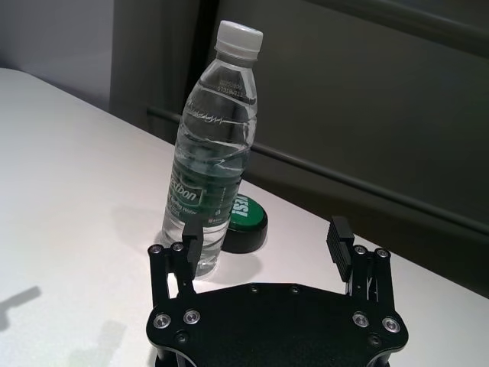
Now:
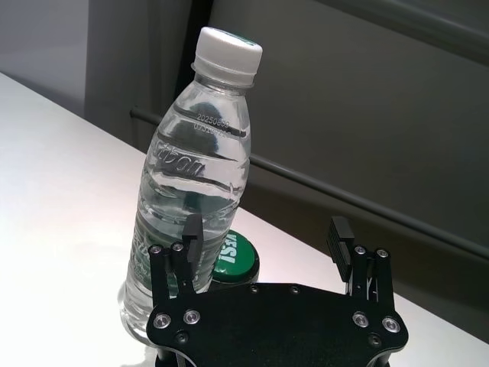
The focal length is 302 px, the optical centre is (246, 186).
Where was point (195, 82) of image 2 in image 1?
[217, 59]
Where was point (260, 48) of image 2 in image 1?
[261, 33]
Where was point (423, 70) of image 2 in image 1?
[413, 60]
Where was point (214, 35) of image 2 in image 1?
[229, 24]
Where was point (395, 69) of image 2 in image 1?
[387, 60]
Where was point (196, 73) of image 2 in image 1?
[217, 53]
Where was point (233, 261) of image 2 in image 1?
[246, 215]
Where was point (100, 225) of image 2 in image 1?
[134, 194]
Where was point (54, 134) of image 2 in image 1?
[87, 125]
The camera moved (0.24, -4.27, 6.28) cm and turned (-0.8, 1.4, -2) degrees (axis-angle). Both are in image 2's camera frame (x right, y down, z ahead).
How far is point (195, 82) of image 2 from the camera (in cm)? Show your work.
Match in image 1: (217, 59)
Lens distortion: small
With the camera's turn undone = (217, 59) rotated by (0.8, -1.4, 2) degrees = (214, 53)
Disparity in y = 53 - 82 = -29 px
Pixels from centre = 53 - 186 = -133 px
Depth = (focal length · move down - pixels from centre · move ahead) / disparity = (302 · (-4.27) - (-133) · 6.28) / (-29) = (-1289.54 - (-835.24)) / (-29) = -454.3 / (-29) = 15.7 cm
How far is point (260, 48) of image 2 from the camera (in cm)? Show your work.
Match in image 1: (261, 33)
Lens distortion: small
With the camera's turn undone = (261, 33) rotated by (0.8, -1.4, 2) degrees = (259, 28)
Disparity in y = 28 - 48 = -20 px
Pixels from centre = 28 - 186 = -158 px
Depth = (focal length · move down - pixels from centre · move ahead) / disparity = (302 · (-4.27) - (-158) · 6.28) / (-20) = (-1289.54 - (-992.24)) / (-20) = -297.3 / (-20) = 14.9 cm
